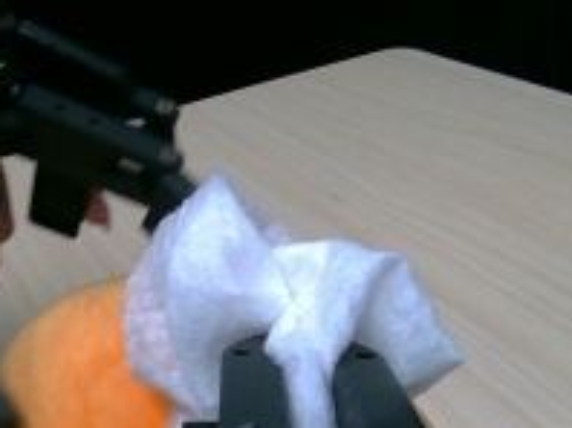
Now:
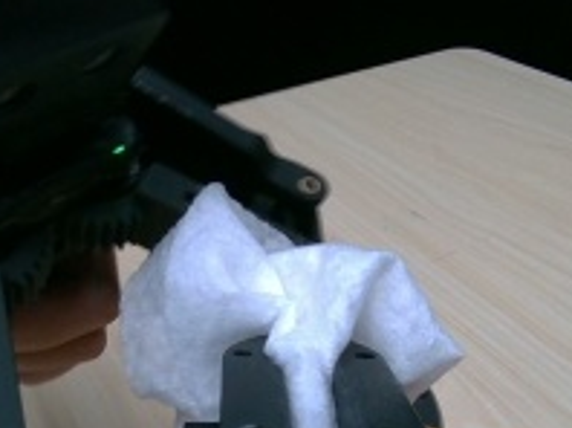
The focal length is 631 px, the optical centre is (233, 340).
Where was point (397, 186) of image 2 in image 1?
[320, 174]
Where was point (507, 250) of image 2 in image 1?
[418, 225]
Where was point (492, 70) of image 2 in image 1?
[422, 66]
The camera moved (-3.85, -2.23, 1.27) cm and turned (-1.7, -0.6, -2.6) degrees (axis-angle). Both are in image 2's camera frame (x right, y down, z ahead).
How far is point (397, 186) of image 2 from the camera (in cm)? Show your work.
In image 1: (320, 174)
Lens distortion: small
Without the rotation = (320, 174) rotated by (1.7, 0.6, 2.6) degrees = (335, 158)
Disparity in x = 335 − 397 = -62 px
Pixels from centre = 335 − 233 = 102 px
Depth = (focal length × move right − pixels from centre × move ahead) / disparity = (631 × (-3.85) − 102 × 1.27) / (-62) = (-2429.35 − 129.54) / (-62) = -2558.89 / (-62) = 41.3 cm
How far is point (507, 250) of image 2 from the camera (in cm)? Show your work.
In image 1: (418, 225)
Lens distortion: small
Without the rotation = (418, 225) rotated by (1.7, 0.6, 2.6) degrees = (432, 214)
Disparity in x = 432 − 507 = -75 px
Pixels from centre = 432 − 233 = 199 px
Depth = (focal length × move right − pixels from centre × move ahead) / disparity = (631 × (-3.85) − 199 × 1.27) / (-75) = (-2429.35 − 252.73) / (-75) = -2682.08 / (-75) = 35.8 cm
